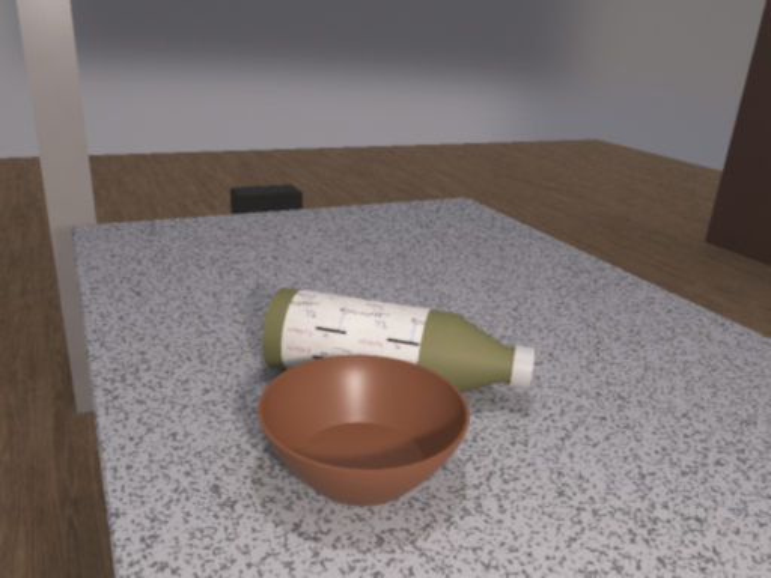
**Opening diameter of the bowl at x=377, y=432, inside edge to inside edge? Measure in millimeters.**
roughly 117 mm

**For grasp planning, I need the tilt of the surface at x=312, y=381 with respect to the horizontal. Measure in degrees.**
roughly 64 degrees

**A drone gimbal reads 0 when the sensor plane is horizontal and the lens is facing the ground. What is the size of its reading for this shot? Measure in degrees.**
roughly 68 degrees

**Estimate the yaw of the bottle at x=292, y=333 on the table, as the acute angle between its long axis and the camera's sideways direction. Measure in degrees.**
roughly 14 degrees

